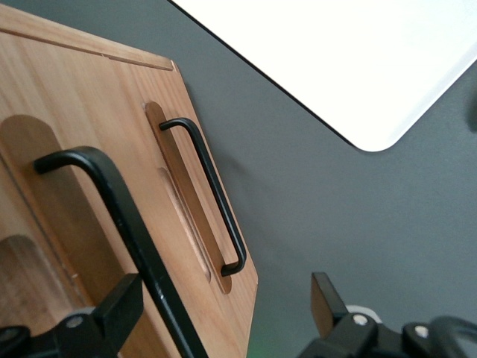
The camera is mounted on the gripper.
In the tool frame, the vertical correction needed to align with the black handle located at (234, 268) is 2.3 inches down.
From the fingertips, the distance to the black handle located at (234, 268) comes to 5.9 inches.
